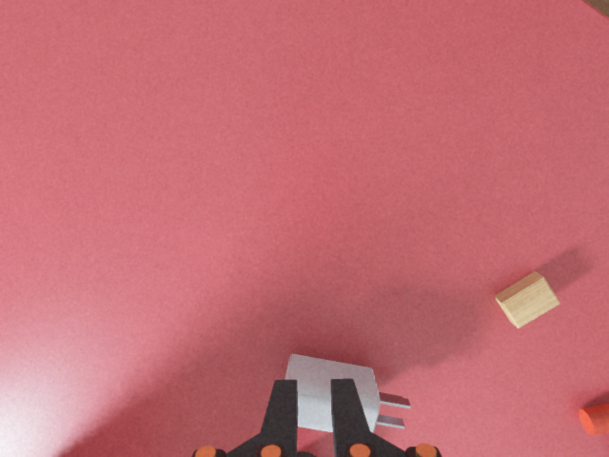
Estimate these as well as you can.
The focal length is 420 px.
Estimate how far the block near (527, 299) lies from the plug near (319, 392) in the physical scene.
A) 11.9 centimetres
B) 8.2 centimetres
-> A
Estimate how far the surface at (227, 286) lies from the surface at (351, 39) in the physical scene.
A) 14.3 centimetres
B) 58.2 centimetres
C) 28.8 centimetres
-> A
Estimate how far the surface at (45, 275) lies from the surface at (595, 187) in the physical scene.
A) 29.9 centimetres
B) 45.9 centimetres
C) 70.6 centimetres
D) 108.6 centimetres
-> A
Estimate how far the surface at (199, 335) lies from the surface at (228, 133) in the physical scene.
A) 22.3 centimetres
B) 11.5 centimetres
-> B
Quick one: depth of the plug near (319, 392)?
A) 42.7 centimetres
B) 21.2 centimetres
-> B
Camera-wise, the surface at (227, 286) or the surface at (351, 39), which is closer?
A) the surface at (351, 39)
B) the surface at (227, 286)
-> A
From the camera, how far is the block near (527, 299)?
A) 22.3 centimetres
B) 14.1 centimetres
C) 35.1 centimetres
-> A
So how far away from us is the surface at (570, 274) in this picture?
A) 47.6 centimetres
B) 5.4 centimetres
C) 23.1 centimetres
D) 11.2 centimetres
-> C
